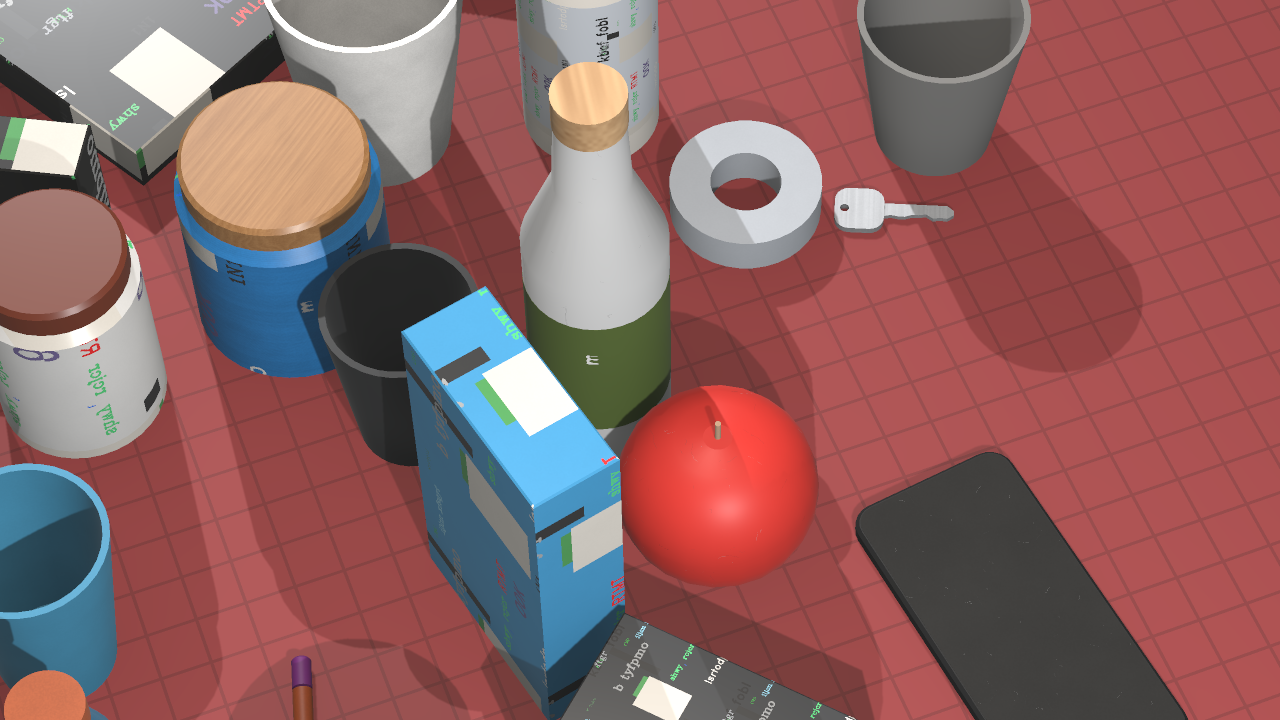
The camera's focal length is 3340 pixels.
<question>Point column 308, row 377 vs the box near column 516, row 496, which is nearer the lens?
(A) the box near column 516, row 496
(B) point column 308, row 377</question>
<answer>(A) the box near column 516, row 496</answer>
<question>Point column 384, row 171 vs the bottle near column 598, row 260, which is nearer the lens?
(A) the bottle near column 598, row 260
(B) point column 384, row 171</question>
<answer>(A) the bottle near column 598, row 260</answer>
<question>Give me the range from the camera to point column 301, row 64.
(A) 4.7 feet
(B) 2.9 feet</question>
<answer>(A) 4.7 feet</answer>
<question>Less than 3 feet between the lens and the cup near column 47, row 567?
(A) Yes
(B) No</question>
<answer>(B) No</answer>
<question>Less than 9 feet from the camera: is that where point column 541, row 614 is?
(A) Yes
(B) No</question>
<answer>(A) Yes</answer>
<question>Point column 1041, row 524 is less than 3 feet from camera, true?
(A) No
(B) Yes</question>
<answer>(A) No</answer>
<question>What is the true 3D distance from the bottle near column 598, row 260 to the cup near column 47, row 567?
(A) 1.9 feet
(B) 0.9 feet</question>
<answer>(B) 0.9 feet</answer>
